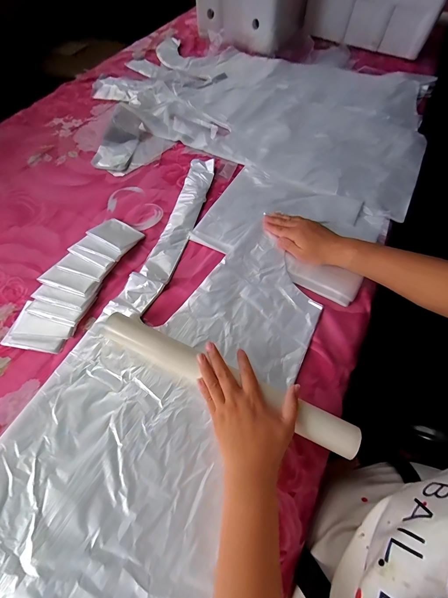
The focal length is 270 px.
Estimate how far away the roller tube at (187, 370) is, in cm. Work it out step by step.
Edges: (104, 322), (359, 446)
Real size ≈ 37.8 cm
Size in the image = sqrt((359 - 104)^2 + (446 - 322)^2) = 284 px
Depth = focal length * real size / size in the image = 270 * 37.8 / 284 = 35.9 cm
